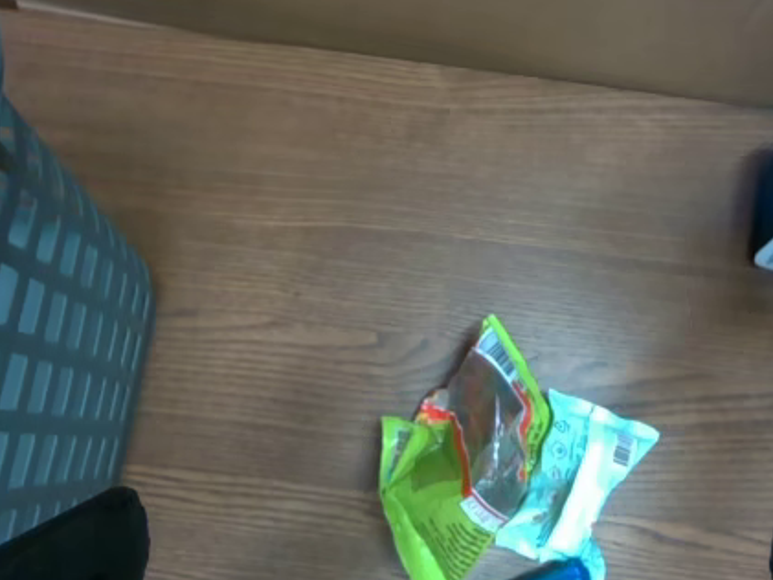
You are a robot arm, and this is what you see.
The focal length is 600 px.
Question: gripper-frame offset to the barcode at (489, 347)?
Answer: 1.0 inches to the right, 5.5 inches down and 12.0 inches forward.

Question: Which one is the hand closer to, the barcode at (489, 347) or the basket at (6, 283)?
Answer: The basket.

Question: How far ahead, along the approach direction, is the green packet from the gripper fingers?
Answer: 10.0 inches.

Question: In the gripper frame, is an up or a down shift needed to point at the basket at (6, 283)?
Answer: Down.

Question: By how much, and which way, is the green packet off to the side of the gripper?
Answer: 0.2 inches to the right.

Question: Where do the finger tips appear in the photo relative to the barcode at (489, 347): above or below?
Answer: Below.

